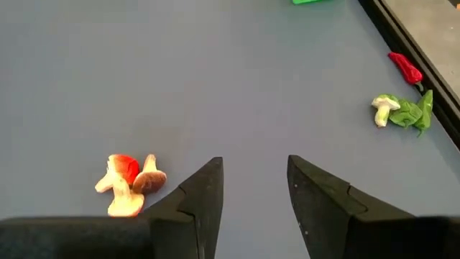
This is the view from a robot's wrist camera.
Q1. Could you estimate the x, y, z coordinates of the red chili relative to the camera? I'd like them in m, and the axes are x right, y down, z forward.
A1. (0.226, -0.066, 0.285)

Q2. In the camera's frame, with x right, y down, z forward, what is the (x, y, z) position of the green pepper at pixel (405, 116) in m?
A2. (0.191, -0.014, 0.252)

